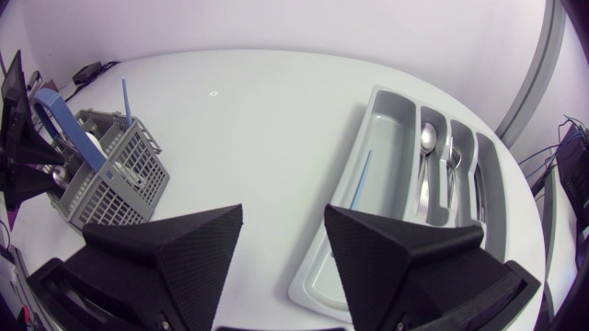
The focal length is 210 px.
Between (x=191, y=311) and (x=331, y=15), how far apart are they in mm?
641

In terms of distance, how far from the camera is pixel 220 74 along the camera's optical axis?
0.492m

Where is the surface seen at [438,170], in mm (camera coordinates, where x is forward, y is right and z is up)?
(262, 236, -24)

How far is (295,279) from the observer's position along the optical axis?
0.172 m

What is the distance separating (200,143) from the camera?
334 millimetres

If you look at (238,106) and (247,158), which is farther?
(238,106)

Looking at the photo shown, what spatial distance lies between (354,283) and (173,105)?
1.553ft

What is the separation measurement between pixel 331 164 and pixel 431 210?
0.165 meters

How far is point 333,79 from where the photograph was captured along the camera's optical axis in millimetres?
462

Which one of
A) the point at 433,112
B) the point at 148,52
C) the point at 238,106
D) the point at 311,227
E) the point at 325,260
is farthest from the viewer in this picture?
the point at 148,52

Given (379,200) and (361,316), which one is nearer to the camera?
(361,316)

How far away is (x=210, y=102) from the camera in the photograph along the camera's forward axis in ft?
1.351

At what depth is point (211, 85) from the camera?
1.499 ft

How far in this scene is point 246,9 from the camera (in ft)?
1.682

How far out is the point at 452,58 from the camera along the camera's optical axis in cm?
44.8

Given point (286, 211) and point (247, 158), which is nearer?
point (286, 211)

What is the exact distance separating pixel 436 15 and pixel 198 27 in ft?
2.478

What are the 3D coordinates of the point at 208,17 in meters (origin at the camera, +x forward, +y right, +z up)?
(0.543, -0.254, 0.453)

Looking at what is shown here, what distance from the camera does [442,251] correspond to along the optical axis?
0.132 feet

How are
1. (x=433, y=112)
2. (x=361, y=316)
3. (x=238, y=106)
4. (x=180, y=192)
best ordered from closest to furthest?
(x=361, y=316) → (x=180, y=192) → (x=433, y=112) → (x=238, y=106)

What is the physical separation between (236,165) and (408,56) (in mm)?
582

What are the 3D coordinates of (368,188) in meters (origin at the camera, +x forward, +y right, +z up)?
(0.272, 0.114, -0.046)

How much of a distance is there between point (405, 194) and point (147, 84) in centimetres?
67.8
